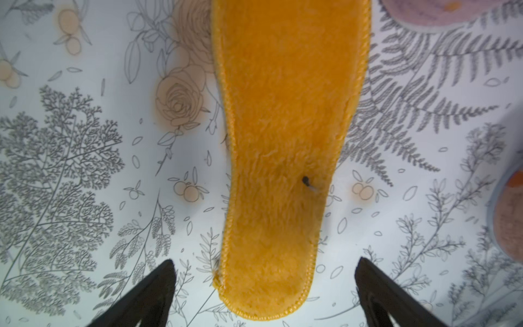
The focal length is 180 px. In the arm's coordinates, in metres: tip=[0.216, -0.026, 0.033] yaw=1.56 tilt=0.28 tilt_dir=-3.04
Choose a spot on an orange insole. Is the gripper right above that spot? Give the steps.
Orange insole: pixel (288, 113)
Where the gripper would land: (265, 245)
Gap right in the image ≈ 0.012 m
Gap up in the image ≈ 0.074 m
Image right, in the arm's axes = (cos(yaw), sin(yaw)) = (cos(1.56), sin(1.56)) = (0.011, 1.000)
Image up, in the arm's axes = (-sin(yaw), cos(yaw)) = (-1.000, 0.011)
Move = gap right × image right + gap up × image up = 0.012 × (0.011, 1.000) + 0.074 × (-1.000, 0.011) = (-0.074, 0.013) m
Target = tip + move = (0.216, -0.026) + (-0.074, 0.013) = (0.142, -0.013) m
Distance to move = √((-0.074)² + 0.013²) = 0.075 m
Lined up (within 0.02 m)? 0.075 ≥ 0.02, so no
